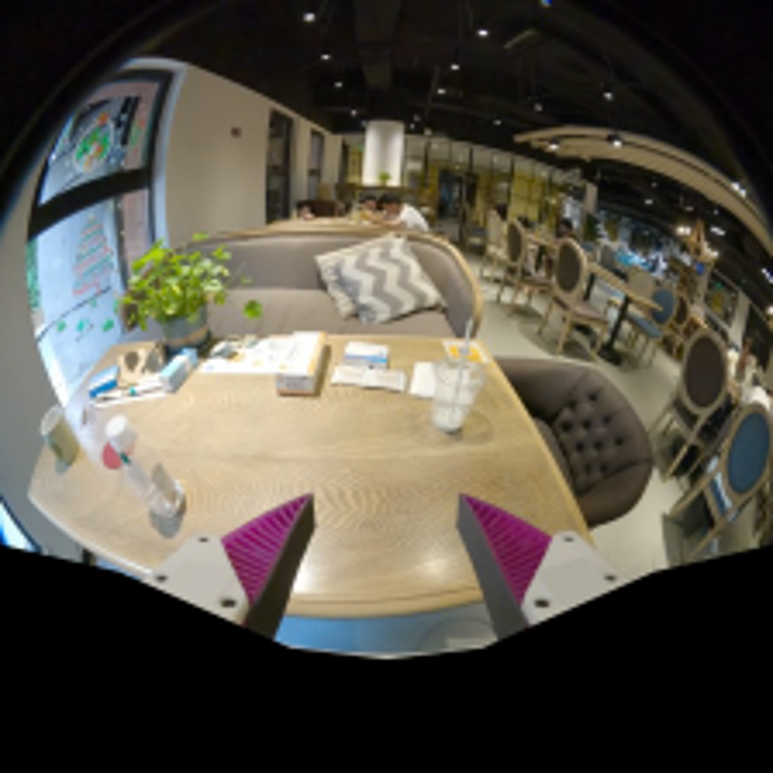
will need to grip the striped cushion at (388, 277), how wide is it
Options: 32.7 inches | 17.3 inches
17.3 inches
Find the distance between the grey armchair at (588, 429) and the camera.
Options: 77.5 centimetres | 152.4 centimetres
77.5 centimetres
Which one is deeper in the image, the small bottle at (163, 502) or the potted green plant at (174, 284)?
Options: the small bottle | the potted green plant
the potted green plant
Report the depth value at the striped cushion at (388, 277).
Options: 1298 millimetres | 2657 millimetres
1298 millimetres
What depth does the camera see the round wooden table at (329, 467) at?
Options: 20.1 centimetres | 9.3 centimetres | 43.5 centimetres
43.5 centimetres
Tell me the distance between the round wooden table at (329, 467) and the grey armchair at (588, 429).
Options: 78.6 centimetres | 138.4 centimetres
78.6 centimetres
